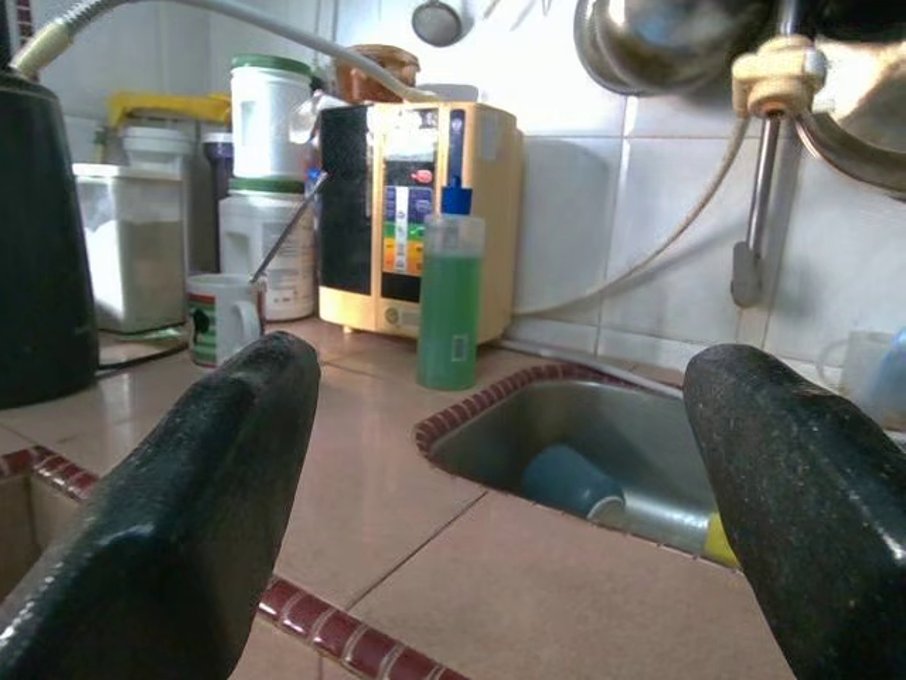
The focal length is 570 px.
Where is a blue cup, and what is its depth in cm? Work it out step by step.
Pixel: (561, 480)
Opposite edges: (529, 466), (623, 497)
Size in the image = √((623 - 529)² + (497 - 466)²) = 99 px
Real size ≈ 10.5 cm
Depth = focal length · real size / size in the image = 570 · 10.5 / 99 = 60.5 cm
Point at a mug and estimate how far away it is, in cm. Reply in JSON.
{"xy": [224, 301], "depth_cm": 56.7}
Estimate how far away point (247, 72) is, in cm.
76.4
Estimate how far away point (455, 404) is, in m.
0.547
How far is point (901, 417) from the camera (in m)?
0.556
